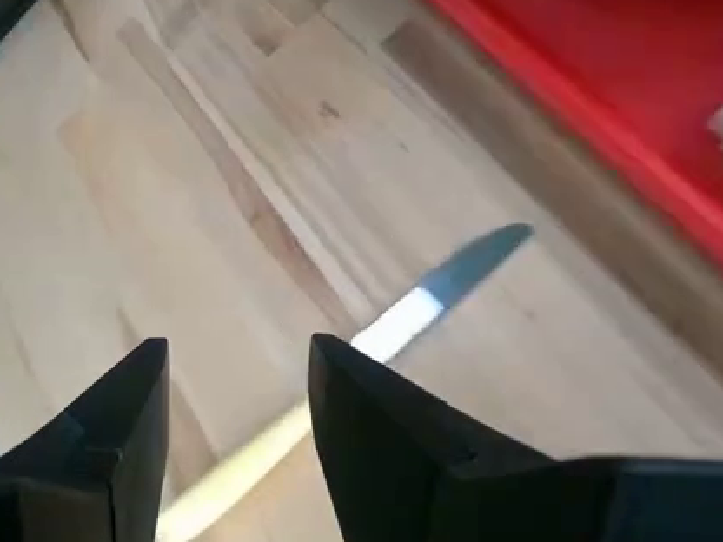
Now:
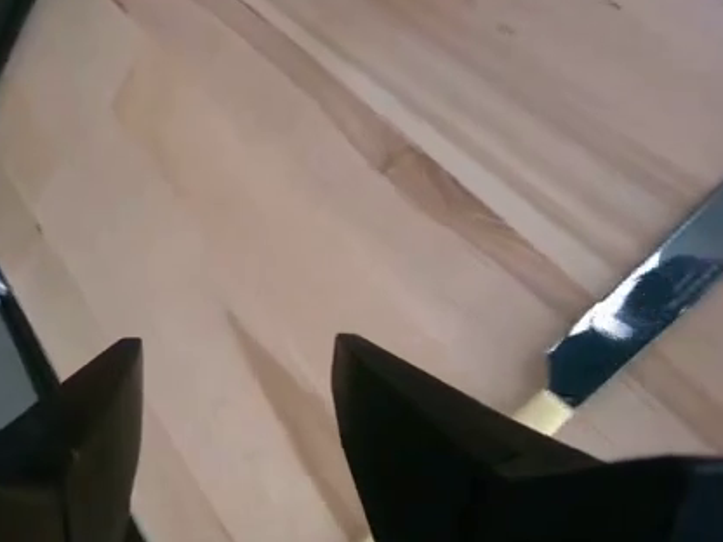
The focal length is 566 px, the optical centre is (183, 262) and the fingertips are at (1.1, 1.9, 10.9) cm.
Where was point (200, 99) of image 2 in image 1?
[132, 144]
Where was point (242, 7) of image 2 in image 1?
[178, 85]
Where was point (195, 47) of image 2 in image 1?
[137, 103]
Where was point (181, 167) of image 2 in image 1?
[106, 192]
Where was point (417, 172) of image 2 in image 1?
[273, 227]
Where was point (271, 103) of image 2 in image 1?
[185, 159]
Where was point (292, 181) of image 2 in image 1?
[188, 218]
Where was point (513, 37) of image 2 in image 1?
[348, 152]
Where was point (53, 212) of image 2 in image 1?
out of view
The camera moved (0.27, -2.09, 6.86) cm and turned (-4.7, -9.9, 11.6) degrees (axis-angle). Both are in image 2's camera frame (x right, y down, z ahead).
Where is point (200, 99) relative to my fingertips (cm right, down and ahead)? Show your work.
Same point in image 1: (132, 144)
Lens distortion: small
Without the rotation = (132, 144) rotated by (4.7, 9.9, -11.6) degrees = (202, 98)
Parallax in x = 202 − 200 = 2 px, too small to triangulate
Depth ≈ 26.6 cm
Right of the camera = (x − centre x) × depth / focal length = (200 − 183) × 26.6 / 566 = 0.8 cm
Down from the camera = (y − centre y) × depth / focal length = (99 − 262) × 26.6 / 566 = -7.7 cm
From the fingertips = (right, down, depth) − fingertips = (0.8, -7.7, 26.6) − (1.1, 1.9, 10.9) = (-0.3, -9.6, 15.7) cm
Between the fingers? no
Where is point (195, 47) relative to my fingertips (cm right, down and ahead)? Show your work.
Same point in image 1: (137, 103)
Lens distortion: small
Without the rotation = (137, 103) rotated by (4.7, 9.9, -11.6) degrees = (198, 56)
Parallax in y = 56 − 47 = 9 px, too small to triangulate
Depth ≈ 26.8 cm
Right of the camera = (x − centre x) × depth / focal length = (195 − 183) × 26.8 / 566 = 0.6 cm
Down from the camera = (y − centre y) × depth / focal length = (47 − 262) × 26.8 / 566 = -10.2 cm
From the fingertips = (right, down, depth) − fingertips = (0.6, -10.2, 26.8) − (1.1, 1.9, 10.9) = (-0.5, -12.1, 15.9) cm
Between the fingers? no
